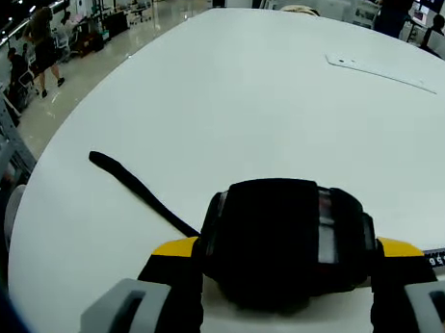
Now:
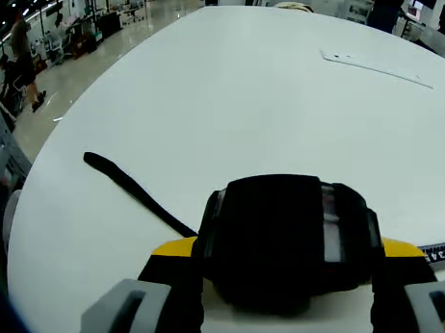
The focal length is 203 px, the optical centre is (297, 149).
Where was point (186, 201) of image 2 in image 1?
[190, 201]
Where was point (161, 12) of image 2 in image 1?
[168, 12]
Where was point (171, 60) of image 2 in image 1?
[178, 62]
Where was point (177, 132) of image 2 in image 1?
[182, 134]
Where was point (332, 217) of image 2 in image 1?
[328, 221]
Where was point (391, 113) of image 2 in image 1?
[394, 118]
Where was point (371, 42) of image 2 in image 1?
[376, 47]
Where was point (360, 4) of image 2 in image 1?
[367, 8]
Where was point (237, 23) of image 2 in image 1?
[243, 26]
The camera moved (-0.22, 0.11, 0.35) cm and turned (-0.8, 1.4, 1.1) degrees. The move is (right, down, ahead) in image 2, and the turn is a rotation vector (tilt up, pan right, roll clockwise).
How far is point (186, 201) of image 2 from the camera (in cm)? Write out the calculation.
In image 1: (190, 201)
Lens distortion: too large to triangulate
Depth ≈ 13.9 cm
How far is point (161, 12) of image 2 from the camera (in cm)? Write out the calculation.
In image 1: (168, 12)
Lens distortion: too large to triangulate
Depth ≈ 298.4 cm
